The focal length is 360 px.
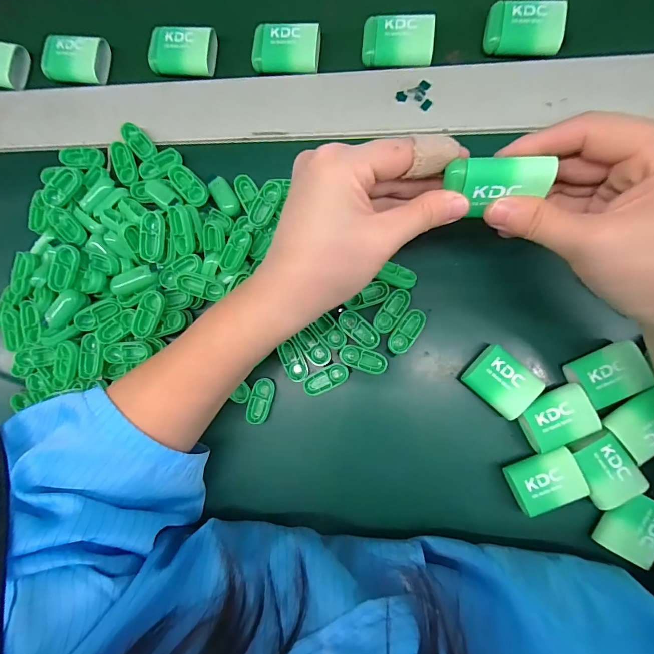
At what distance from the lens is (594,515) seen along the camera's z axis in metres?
0.242

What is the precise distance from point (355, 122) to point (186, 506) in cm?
31.3

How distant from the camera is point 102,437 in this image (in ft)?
0.632

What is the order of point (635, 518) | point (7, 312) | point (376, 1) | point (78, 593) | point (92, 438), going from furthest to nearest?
point (376, 1) > point (7, 312) > point (635, 518) > point (92, 438) > point (78, 593)

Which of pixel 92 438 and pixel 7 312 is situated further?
pixel 7 312

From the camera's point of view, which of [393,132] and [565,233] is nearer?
[565,233]

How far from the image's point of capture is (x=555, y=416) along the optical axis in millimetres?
238

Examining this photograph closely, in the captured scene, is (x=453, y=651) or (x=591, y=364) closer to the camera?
(x=453, y=651)

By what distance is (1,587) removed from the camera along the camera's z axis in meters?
0.143

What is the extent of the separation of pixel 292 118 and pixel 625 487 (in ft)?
1.149

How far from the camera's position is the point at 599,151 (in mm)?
172

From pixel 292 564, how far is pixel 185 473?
0.280 feet

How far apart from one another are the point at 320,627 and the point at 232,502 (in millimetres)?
113

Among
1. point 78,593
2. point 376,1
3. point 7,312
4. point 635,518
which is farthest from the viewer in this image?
point 376,1

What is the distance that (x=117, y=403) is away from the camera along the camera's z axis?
0.645ft

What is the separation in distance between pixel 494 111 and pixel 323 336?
0.201 meters

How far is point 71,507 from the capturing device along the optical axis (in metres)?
0.178

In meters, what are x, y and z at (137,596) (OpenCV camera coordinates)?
(-0.092, 0.131, 0.163)

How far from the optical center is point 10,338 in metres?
0.268

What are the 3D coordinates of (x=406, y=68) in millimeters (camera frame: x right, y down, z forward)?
(58, -191, 280)

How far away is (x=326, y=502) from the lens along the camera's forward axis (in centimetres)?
27.7

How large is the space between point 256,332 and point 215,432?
0.424 feet

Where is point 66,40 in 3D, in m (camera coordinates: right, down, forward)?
(-0.211, -0.229, 0.293)
